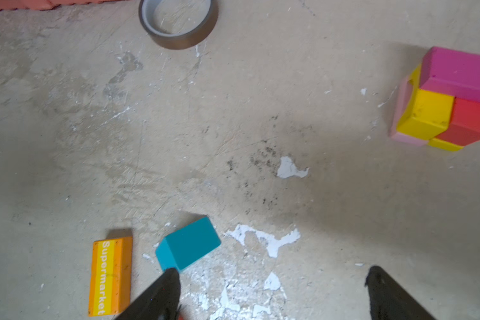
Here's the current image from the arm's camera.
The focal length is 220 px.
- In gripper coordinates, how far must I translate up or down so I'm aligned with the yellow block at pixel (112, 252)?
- down: 7.2cm
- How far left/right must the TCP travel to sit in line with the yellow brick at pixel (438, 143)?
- right: 15.7cm
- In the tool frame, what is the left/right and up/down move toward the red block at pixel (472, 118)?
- right: 15.7cm and up: 3.8cm
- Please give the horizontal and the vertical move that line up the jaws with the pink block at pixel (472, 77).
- right: 15.0cm and up: 6.5cm
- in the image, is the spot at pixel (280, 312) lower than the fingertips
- yes
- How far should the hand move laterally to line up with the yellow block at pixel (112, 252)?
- left: 14.3cm
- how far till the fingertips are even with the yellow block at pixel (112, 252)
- 7.7cm
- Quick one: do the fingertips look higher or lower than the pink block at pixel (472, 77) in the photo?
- lower
